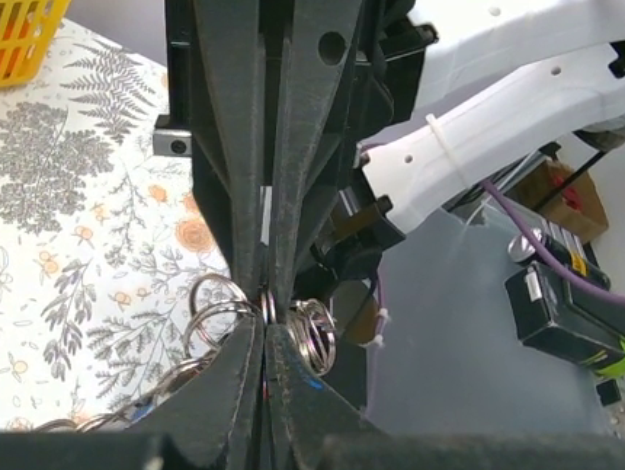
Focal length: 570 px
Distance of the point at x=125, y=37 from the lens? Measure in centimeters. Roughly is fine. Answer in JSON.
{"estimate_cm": 68}
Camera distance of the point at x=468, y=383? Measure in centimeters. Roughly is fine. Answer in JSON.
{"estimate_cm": 63}
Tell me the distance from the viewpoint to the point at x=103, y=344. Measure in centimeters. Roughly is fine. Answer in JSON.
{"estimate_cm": 43}
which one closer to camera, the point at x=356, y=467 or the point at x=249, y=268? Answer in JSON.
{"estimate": "point at x=356, y=467"}
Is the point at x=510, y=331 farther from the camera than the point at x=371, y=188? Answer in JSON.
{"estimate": true}
